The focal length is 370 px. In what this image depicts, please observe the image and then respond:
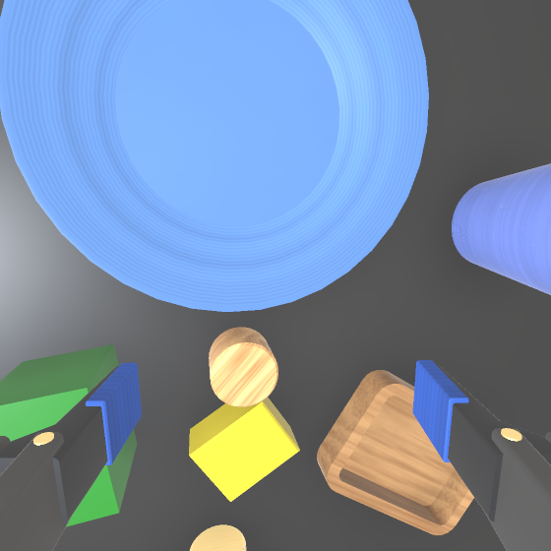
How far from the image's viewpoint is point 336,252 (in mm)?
200

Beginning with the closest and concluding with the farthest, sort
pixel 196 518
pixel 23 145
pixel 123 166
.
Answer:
pixel 23 145 < pixel 123 166 < pixel 196 518

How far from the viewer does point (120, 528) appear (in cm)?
22.0

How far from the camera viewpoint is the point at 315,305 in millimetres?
220

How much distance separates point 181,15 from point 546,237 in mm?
192

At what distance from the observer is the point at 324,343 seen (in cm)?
22.6

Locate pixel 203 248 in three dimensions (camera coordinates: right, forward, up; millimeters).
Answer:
(-37, 192, 14)

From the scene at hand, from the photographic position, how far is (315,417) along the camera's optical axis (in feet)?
0.77

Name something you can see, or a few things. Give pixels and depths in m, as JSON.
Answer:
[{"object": "cylinder", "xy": [242, 367], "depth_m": 0.188}, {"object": "block", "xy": [241, 446], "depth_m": 0.198}, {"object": "tray", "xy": [392, 459], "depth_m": 0.247}, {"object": "cup", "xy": [509, 226], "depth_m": 0.178}, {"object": "plate", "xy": [216, 137], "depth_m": 0.189}]

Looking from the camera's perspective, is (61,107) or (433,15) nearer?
(61,107)

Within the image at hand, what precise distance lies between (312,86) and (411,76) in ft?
0.17

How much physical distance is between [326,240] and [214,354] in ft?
0.28

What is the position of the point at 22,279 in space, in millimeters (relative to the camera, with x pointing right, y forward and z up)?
(-127, 186, -2)

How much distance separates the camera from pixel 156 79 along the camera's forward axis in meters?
0.18

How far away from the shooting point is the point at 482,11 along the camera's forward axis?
0.21 m

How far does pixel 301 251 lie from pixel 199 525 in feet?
0.60

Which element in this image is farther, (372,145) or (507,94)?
(507,94)

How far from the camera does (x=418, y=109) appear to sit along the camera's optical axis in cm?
19.2
